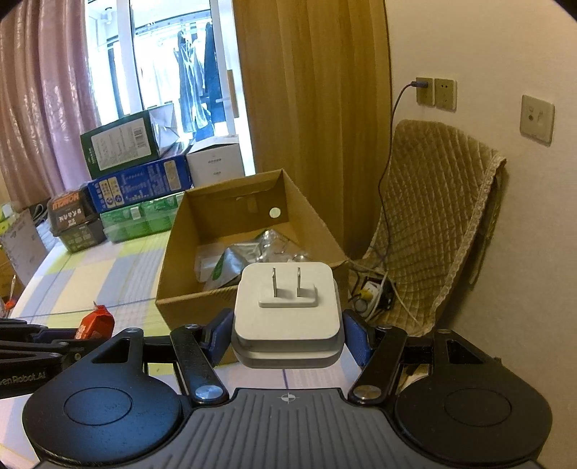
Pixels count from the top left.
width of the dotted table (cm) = not in frame
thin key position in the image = not in frame
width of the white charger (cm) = 5.1
